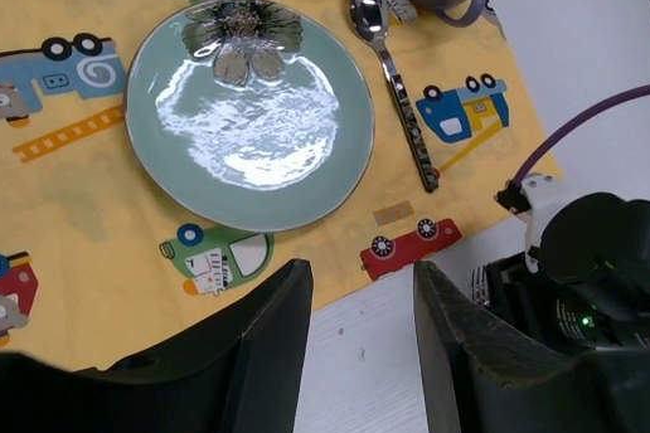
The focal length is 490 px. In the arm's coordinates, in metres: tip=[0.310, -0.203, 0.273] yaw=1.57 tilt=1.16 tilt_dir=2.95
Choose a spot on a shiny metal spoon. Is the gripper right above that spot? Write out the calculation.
Shiny metal spoon: pixel (368, 0)
Where the gripper would land: (238, 307)
Error right in the picture ~ 0.096 m
Error up in the picture ~ 0.280 m
Picture right, in the arm's axes = (cos(yaw), sin(yaw)) = (cos(1.57), sin(1.57)) = (0.001, 1.000)
Picture up, in the arm's axes = (-sin(yaw), cos(yaw)) = (-1.000, 0.001)
Move = error right * picture right + error up * picture up = 0.096 * (0.001, 1.000) + 0.280 * (-1.000, 0.001) = (-0.280, 0.096) m
Goal = tip + move = (0.310, -0.203) + (-0.280, 0.096) = (0.030, -0.107) m
Distance to move = sqrt((-0.280)**2 + 0.096**2) = 0.296 m
Lined up (within 0.02 m)? 0.296 >= 0.02, so no
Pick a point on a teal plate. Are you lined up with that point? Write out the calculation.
Teal plate: pixel (262, 155)
Where the gripper would land: (238, 307)
Error right in the picture ~ 0.010 m
Error up in the picture ~ 0.122 m
Picture right, in the arm's axes = (cos(yaw), sin(yaw)) = (cos(1.57), sin(1.57)) = (0.001, 1.000)
Picture up, in the arm's axes = (-sin(yaw), cos(yaw)) = (-1.000, 0.001)
Move = error right * picture right + error up * picture up = 0.010 * (0.001, 1.000) + 0.122 * (-1.000, 0.001) = (-0.122, 0.010) m
Goal = tip + move = (0.310, -0.203) + (-0.122, 0.010) = (0.188, -0.193) m
Distance to move = sqrt((-0.122)**2 + 0.010**2) = 0.122 m
Lined up (within 0.02 m)? 0.122 >= 0.02, so no
